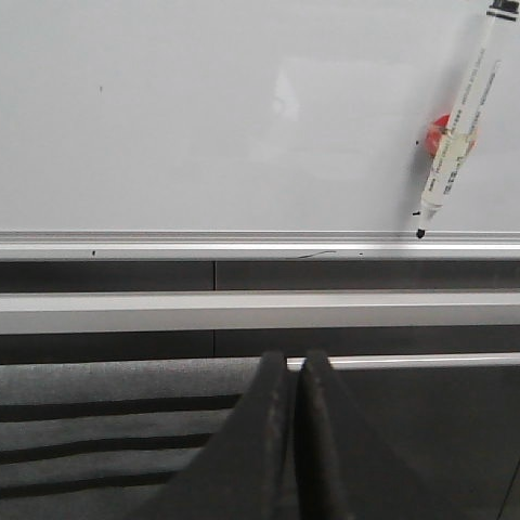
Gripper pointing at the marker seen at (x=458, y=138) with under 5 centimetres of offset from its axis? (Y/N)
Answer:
N
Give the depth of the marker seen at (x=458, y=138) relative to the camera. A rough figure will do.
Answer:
Approximately 30 centimetres
